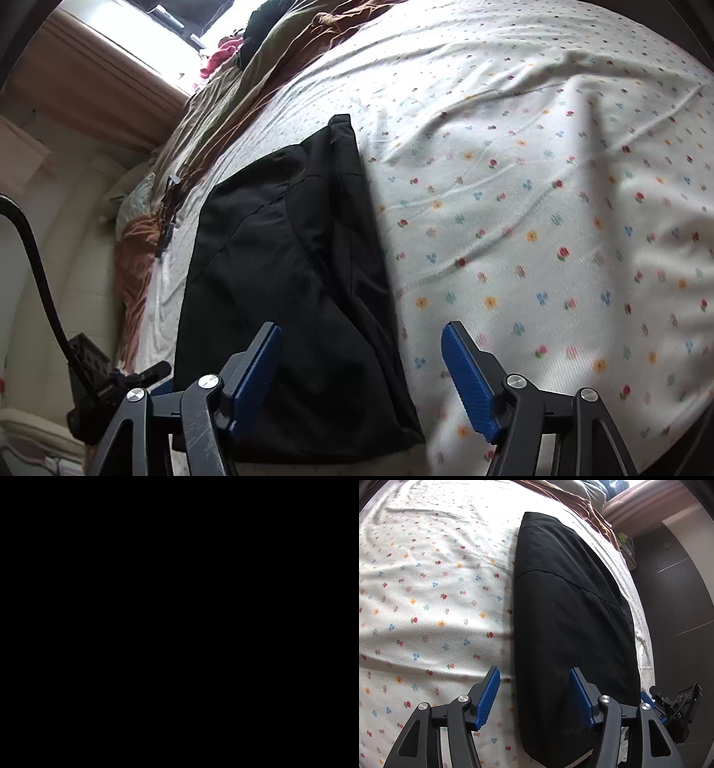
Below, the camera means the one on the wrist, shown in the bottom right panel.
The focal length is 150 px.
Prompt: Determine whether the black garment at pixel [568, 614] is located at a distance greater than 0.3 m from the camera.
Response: Nope.

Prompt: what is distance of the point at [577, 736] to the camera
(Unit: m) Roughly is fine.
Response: It's roughly 0.12 m from the lens.

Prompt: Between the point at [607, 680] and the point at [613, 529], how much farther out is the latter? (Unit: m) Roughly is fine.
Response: Around 0.98 m, I think.

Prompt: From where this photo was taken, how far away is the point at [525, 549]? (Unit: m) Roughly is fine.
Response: Roughly 0.19 m.

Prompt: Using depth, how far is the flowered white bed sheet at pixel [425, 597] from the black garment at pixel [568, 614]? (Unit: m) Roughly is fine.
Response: 0.17 m

